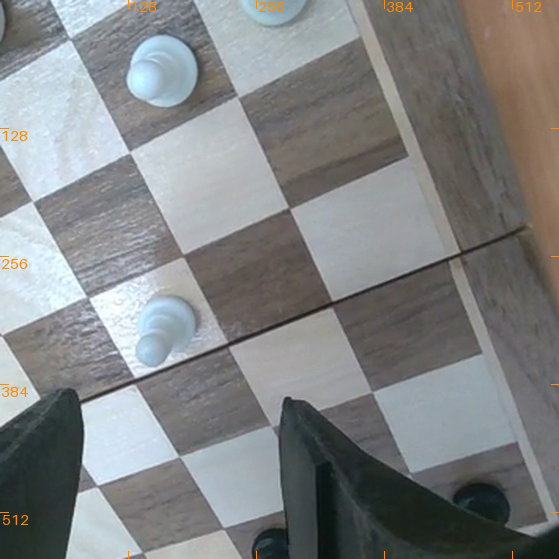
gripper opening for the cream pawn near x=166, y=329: 16 mm
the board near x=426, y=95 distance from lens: 154 mm
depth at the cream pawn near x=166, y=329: 188 mm
